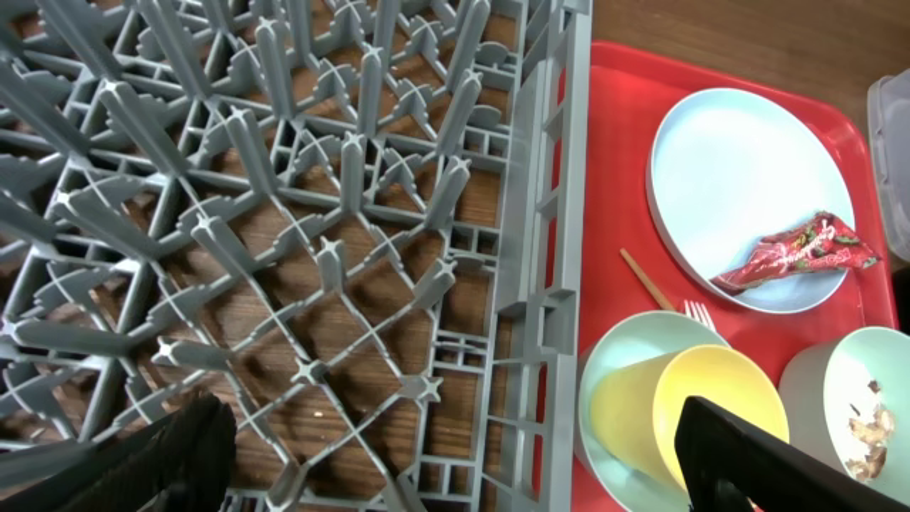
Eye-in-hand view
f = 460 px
Query: On the screen, to get to the plate @ <744, 172>, which vertical direction does the small yellow cup @ <640, 396> need to take?
Result: Up.
Query: Does pushing the gripper 8 cm ahead make its fingertips overshoot the small yellow cup @ <640, 396>?
Result: No.
Query: Toward the small yellow cup @ <640, 396>: does the plate @ <744, 172> go closer to the camera or farther from the camera?
Result: Closer.
Query: Which way — right or left — should the gripper move to line up with the small yellow cup @ <640, 396>?
Result: Right.
Query: Answer right or left: which side of the plate @ <744, 172> is the gripper on in the image?
Result: Left.
